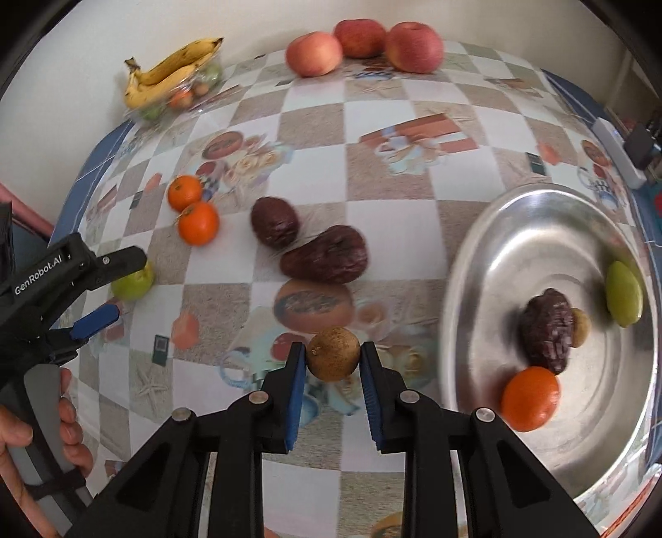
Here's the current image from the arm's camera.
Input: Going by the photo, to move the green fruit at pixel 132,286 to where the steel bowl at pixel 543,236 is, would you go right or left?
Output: Right.
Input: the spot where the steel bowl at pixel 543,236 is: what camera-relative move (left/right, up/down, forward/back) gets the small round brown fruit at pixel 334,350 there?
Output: Right by 0.16 m, up by 0.07 m and forward by 0.03 m.
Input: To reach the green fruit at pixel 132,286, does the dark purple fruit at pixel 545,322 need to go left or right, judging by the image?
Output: Left.
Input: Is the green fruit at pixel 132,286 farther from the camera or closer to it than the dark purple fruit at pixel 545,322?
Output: Farther.
